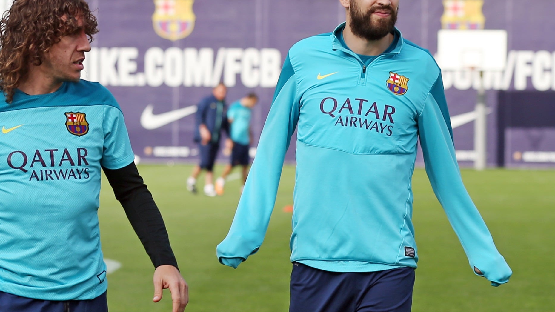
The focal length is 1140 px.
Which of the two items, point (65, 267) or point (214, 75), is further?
point (214, 75)

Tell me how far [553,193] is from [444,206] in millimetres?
18146

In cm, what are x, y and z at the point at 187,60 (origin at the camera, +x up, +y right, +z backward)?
(263, -246, -3141)

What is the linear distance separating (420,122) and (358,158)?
30 centimetres

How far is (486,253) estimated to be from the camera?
13.9 feet

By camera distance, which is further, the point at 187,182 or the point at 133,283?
the point at 187,182

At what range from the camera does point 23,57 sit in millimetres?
3674

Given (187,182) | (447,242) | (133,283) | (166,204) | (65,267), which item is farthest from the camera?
(187,182)

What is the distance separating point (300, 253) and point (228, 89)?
27.3 m

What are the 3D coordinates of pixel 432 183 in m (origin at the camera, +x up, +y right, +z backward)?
(-0.10, 0.59, -4.36)

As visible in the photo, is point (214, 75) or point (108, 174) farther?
point (214, 75)

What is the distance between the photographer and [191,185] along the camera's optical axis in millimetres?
20965

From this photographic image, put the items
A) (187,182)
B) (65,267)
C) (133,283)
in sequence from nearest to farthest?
(65,267) → (133,283) → (187,182)

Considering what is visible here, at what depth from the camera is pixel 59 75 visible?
373 centimetres

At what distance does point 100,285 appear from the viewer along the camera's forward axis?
3.78 metres

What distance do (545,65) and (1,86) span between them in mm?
28622

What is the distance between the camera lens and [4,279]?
11.9 feet

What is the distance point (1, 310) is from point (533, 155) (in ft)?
93.8

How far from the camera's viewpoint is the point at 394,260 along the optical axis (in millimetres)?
4118

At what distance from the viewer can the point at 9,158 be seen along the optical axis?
3.62 metres

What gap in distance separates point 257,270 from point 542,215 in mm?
7269

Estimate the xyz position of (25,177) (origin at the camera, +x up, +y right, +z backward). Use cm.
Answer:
(-7, -80, -362)

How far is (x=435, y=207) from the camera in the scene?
1851cm
